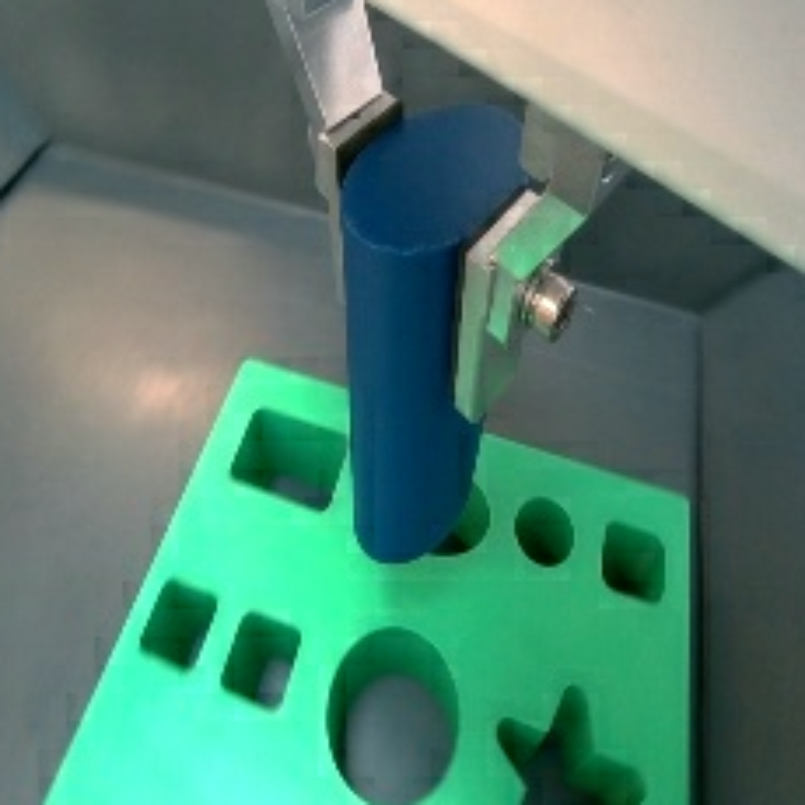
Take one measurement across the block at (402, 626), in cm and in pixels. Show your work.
True size ~ 23.7 cm
Edges: (127, 626), (687, 626)
Size in the image = 687 - 127 = 560 px
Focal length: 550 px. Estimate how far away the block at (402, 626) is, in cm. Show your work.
Distance = focal length * true size / size in the image = 550 * 23.7 / 560 = 23.3 cm
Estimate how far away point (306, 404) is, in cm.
28.1
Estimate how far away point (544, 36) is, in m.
0.07
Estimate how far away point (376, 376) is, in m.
0.13
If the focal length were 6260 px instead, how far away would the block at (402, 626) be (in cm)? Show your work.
Distance = focal length * true size / size in the image = 6260 * 23.7 / 560 = 264.9 cm
